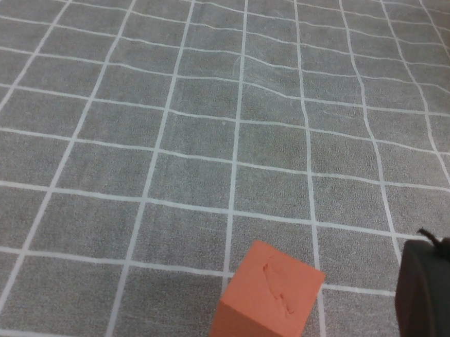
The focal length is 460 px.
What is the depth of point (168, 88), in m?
0.324
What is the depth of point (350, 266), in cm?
24.6
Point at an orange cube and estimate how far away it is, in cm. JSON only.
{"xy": [267, 294], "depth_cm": 18.5}
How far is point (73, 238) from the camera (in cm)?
22.4
